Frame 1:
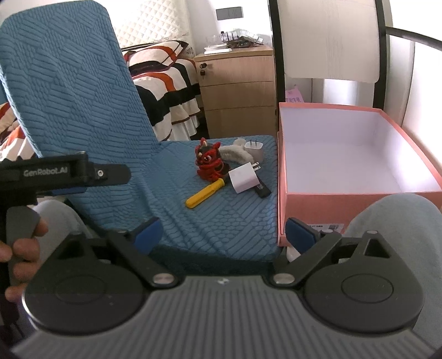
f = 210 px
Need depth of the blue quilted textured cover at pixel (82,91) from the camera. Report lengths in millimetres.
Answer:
Approx. 392 millimeters.
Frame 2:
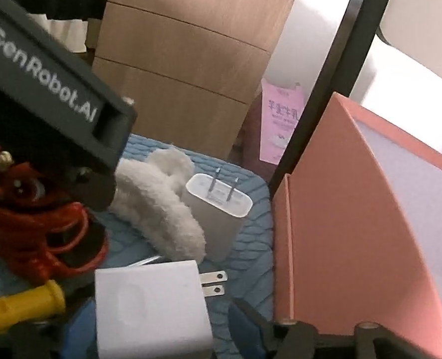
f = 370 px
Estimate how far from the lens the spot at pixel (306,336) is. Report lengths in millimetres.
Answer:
Approx. 85 millimeters.
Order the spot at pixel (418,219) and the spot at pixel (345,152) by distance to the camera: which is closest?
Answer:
The spot at pixel (345,152).
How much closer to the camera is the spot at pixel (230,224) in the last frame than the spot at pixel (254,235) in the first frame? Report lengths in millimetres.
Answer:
133 millimeters.
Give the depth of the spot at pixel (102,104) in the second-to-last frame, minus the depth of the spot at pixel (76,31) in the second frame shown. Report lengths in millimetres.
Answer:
-286 millimeters.
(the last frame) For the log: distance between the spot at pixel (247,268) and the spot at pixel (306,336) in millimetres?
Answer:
Approx. 174 millimeters.
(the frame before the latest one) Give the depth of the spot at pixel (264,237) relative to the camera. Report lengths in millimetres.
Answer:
Approx. 365 millimeters.
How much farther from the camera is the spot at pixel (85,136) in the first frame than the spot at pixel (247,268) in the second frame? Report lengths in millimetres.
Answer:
155 millimeters.
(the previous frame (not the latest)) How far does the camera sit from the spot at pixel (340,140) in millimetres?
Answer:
Approx. 505 millimeters.
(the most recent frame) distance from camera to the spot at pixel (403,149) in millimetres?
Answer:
Approx. 309 millimeters.
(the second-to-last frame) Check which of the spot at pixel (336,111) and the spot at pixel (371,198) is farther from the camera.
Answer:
The spot at pixel (336,111).
